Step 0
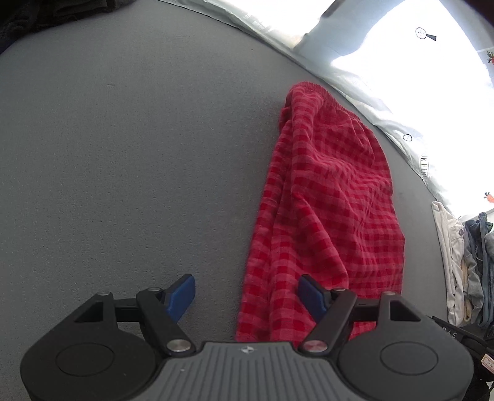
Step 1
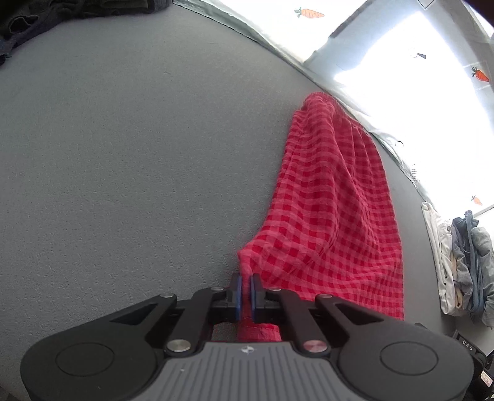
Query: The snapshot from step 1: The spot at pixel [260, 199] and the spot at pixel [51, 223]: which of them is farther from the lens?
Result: The spot at pixel [260, 199]
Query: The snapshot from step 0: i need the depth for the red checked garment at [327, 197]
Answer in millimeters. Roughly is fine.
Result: About 205 mm
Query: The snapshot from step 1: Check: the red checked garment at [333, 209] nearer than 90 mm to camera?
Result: No
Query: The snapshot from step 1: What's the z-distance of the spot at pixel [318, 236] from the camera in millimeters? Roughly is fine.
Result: About 210 mm
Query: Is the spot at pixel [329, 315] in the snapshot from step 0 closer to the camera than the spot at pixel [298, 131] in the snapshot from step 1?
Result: Yes
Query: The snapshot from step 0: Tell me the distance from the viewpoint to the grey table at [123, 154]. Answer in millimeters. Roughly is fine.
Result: About 173 mm
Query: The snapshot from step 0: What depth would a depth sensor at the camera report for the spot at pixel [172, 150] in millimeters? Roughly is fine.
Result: About 197 mm
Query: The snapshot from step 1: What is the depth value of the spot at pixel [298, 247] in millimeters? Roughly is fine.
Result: About 187 mm
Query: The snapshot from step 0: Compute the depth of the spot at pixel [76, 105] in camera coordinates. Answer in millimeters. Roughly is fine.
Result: About 168 mm
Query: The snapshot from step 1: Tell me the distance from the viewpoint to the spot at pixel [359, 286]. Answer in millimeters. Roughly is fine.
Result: About 211 mm
